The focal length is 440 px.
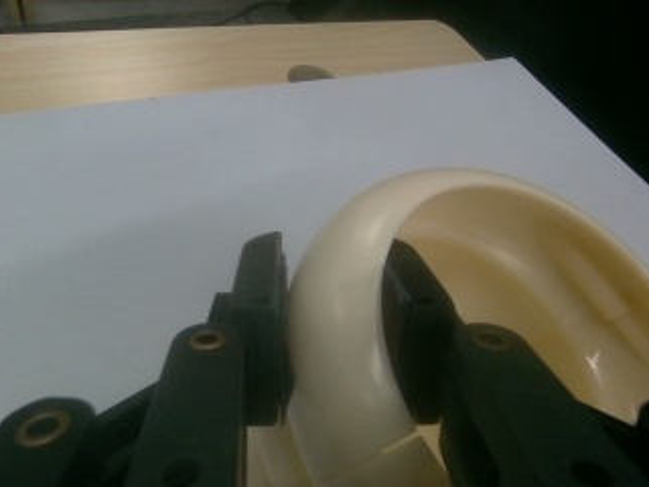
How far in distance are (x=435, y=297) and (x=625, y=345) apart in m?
0.056

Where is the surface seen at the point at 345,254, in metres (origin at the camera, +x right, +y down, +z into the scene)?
(0.004, 0.002, 0.079)

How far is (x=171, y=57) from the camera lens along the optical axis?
0.332 m

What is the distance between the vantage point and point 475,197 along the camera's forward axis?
0.105 m

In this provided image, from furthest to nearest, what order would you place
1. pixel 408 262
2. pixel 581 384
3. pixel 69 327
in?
pixel 69 327 > pixel 581 384 > pixel 408 262

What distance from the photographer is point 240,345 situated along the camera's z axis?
0.068m

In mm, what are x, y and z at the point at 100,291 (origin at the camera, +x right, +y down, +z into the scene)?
(-103, 22, 193)

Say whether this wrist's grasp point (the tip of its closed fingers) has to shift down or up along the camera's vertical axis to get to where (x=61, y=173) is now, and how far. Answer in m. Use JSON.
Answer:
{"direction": "up", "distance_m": 0.044}

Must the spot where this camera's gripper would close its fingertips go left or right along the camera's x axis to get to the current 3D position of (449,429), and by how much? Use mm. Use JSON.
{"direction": "right", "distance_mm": 20}

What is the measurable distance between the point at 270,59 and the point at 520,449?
0.379 meters

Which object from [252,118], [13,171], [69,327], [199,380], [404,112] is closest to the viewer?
[199,380]

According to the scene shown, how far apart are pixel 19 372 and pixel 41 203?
0.277 feet

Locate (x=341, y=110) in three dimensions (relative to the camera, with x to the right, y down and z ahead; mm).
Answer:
(12, -100, 333)

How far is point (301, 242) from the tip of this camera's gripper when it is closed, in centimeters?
13.7

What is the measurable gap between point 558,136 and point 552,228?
370 mm

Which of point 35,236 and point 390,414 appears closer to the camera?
point 390,414

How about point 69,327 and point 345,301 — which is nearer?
point 345,301

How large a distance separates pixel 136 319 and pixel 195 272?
37mm

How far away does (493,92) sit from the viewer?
1.423ft

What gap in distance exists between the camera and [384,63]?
438mm

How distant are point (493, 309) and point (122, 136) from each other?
0.214 meters

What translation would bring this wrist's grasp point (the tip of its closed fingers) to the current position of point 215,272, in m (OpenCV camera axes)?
(-0.054, 0.007, 0.106)

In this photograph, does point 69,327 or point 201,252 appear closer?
point 69,327

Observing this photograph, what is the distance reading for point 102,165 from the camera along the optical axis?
22.9 cm

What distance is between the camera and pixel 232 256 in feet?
0.751

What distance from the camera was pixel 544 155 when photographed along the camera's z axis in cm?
40.1

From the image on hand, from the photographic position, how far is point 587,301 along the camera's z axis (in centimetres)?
11.3
